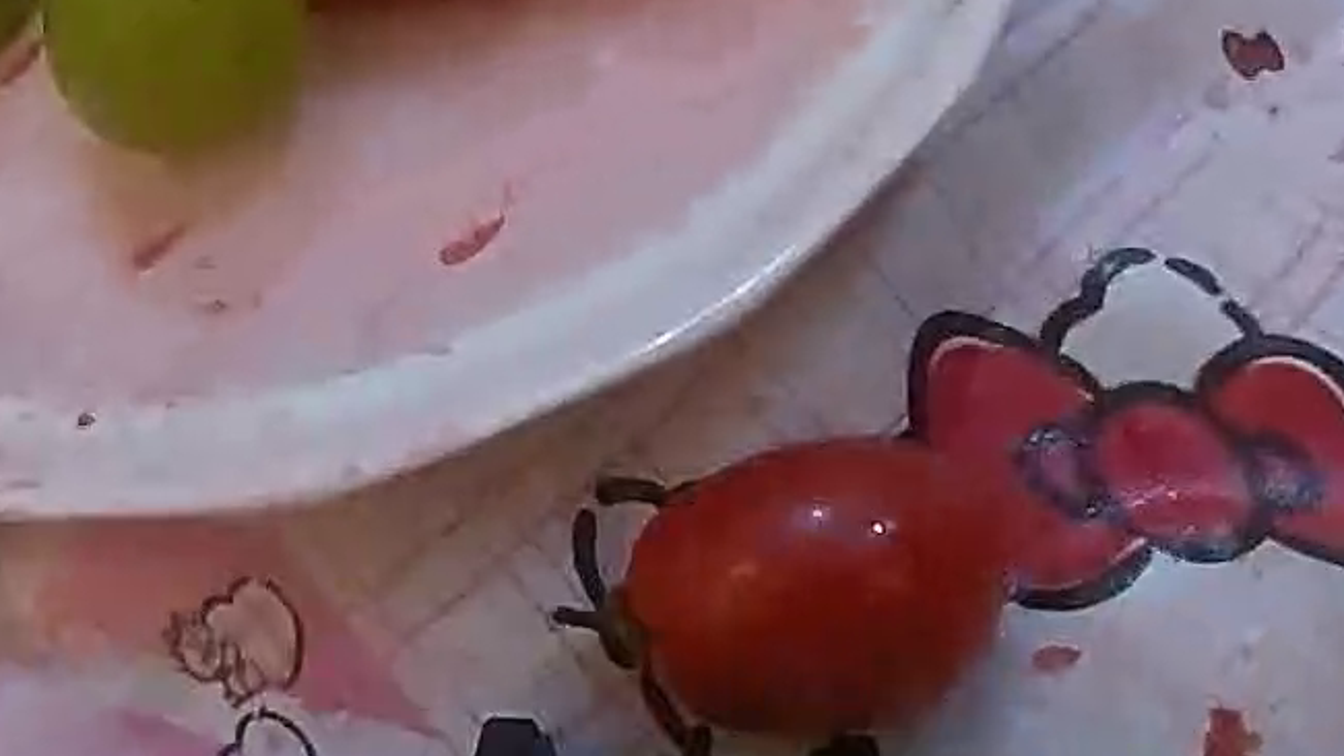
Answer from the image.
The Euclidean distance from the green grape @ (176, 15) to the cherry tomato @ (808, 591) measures 9 cm.
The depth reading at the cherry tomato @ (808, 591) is 11 cm.
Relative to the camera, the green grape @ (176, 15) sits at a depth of 13 cm.
